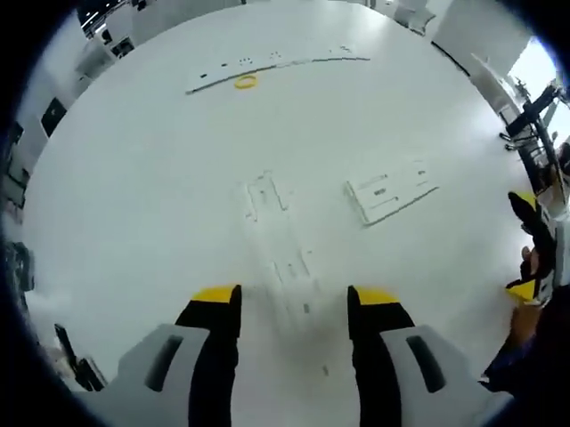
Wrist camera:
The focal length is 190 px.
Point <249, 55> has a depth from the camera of 18.9 centimeters.
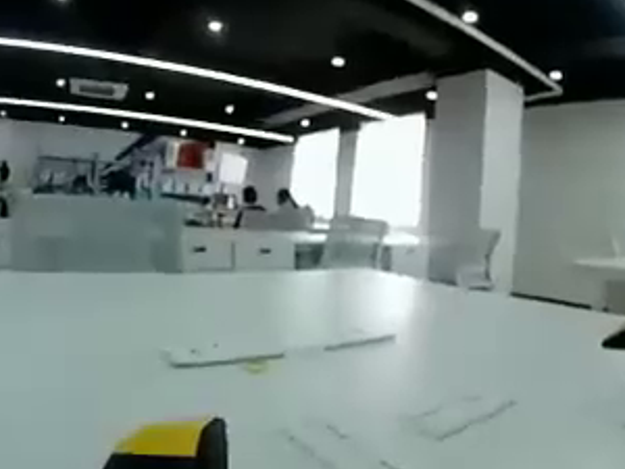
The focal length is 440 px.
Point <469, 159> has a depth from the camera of 428.2 centimeters.
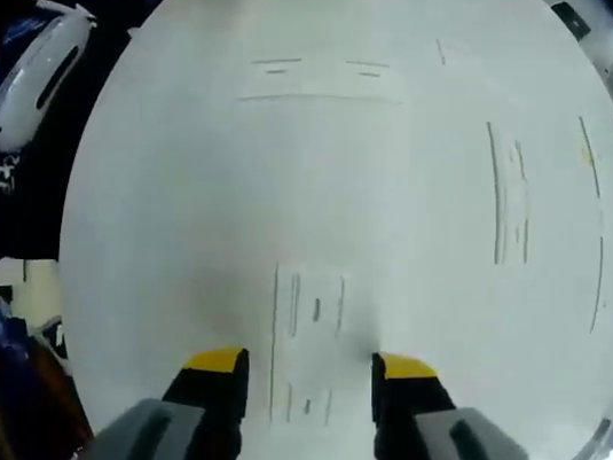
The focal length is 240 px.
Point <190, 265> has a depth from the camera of 11.9 centimeters.
